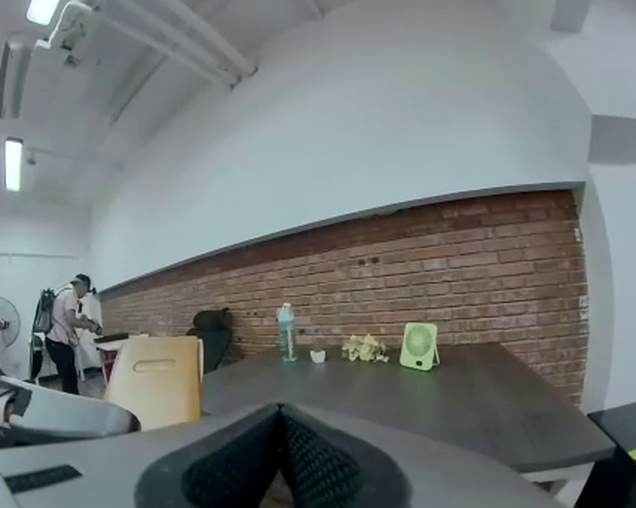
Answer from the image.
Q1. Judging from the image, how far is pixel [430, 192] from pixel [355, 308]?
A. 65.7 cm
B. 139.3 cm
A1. A

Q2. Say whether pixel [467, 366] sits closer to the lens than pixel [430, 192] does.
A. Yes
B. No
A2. A

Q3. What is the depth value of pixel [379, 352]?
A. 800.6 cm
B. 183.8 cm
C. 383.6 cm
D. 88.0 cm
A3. D

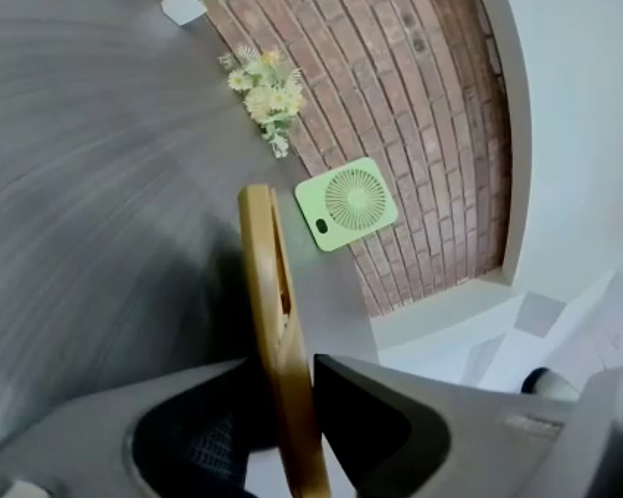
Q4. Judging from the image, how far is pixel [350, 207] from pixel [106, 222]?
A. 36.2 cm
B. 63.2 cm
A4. A

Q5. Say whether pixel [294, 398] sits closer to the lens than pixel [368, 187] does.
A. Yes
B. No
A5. A

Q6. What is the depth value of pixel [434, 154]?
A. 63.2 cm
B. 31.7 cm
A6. A

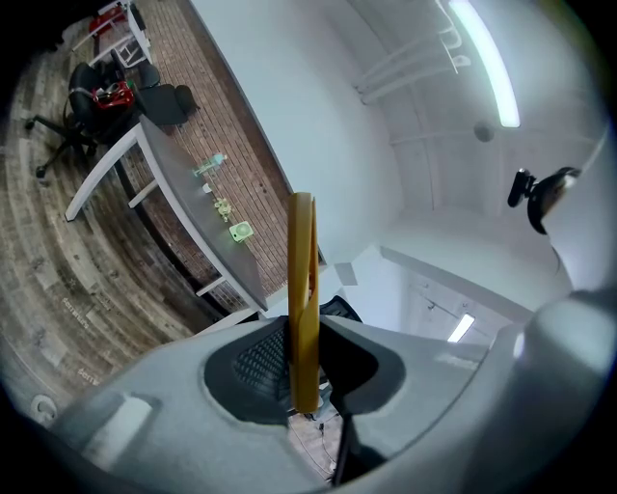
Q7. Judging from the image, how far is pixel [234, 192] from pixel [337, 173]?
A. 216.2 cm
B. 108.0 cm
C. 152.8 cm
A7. B

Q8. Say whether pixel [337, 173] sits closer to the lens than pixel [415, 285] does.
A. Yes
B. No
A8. A

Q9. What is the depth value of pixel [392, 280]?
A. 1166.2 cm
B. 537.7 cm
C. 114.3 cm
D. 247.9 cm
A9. D

